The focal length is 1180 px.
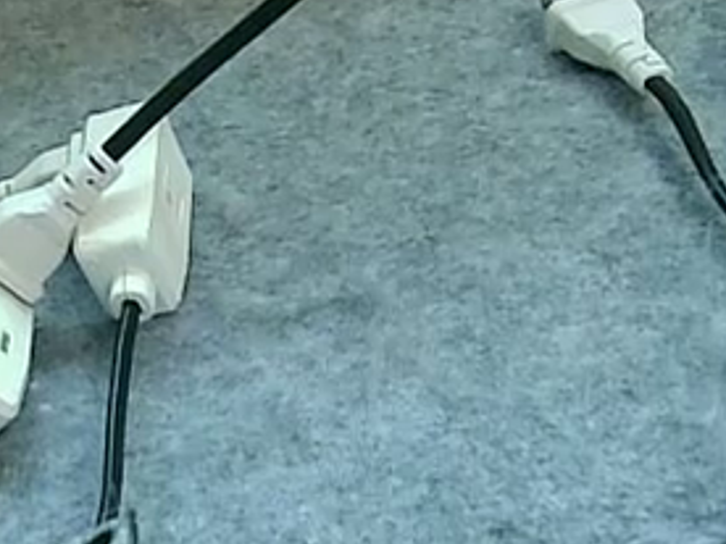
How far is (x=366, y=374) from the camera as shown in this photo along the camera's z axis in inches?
10.17

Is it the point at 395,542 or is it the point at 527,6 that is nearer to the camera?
the point at 395,542

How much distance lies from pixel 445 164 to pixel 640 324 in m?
0.07

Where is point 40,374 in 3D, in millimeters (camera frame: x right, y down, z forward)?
(-74, 23, 267)

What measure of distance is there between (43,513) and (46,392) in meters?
0.03

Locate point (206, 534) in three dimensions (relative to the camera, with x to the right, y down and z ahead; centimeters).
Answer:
(-3.1, 5.2, 23.2)

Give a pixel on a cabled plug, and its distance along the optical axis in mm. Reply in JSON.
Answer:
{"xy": [19, 224], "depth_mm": 258}

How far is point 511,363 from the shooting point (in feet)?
0.84

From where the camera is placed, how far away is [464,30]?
34.5 centimetres

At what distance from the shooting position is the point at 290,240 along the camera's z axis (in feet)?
0.96

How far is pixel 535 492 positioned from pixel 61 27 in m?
0.22

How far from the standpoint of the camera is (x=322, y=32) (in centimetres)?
35.3

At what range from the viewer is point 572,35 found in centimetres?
32.4

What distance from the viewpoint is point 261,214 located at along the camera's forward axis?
30.0 centimetres

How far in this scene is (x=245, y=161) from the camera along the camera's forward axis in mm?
315

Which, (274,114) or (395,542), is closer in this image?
(395,542)
